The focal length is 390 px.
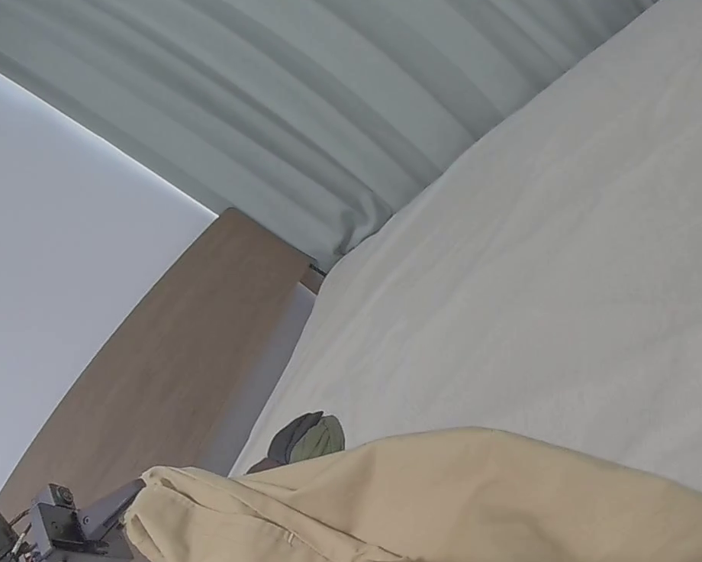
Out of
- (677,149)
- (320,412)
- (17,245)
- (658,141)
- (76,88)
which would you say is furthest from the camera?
(76,88)

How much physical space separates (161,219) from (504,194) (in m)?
1.207

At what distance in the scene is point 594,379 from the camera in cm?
28.8

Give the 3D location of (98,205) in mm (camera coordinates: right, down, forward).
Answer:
(-893, -302, 1293)

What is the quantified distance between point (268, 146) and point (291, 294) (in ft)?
1.713

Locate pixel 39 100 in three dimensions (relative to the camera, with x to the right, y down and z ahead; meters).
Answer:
(-1.277, -0.821, 1.369)

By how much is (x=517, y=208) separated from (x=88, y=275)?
4.019 feet

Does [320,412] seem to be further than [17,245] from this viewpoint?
No

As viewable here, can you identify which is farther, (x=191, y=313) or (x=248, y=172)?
(x=248, y=172)

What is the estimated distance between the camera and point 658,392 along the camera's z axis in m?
0.230

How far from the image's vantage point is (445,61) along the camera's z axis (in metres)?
1.035

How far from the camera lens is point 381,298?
87.2cm

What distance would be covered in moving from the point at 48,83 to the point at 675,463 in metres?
1.986

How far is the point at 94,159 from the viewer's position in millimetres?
1378

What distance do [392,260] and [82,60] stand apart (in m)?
1.340

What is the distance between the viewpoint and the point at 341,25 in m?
1.049

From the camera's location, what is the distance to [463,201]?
873 mm

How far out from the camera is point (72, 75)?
1.253 m

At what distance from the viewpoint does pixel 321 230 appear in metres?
1.449

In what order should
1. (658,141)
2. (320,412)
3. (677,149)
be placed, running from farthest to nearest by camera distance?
(320,412) > (658,141) > (677,149)

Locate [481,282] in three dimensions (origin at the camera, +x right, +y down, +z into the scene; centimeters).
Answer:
(18.7, -0.2, 56.1)

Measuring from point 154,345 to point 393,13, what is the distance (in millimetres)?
1119

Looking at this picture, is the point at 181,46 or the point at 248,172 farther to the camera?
the point at 248,172
